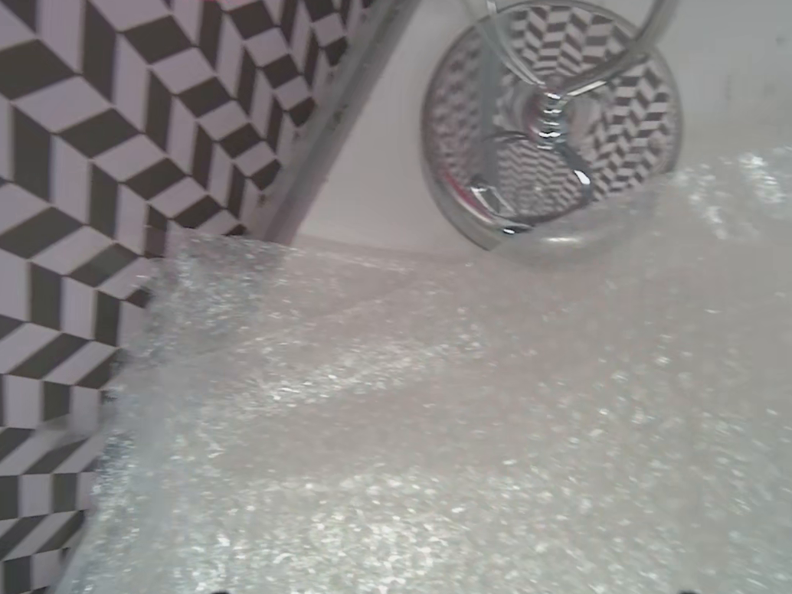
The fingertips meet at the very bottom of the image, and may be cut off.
the bubble wrap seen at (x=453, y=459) lateral position vs fingertips - 27 mm right
remaining stroke from the gripper tips to the bubble wrap - 142 mm
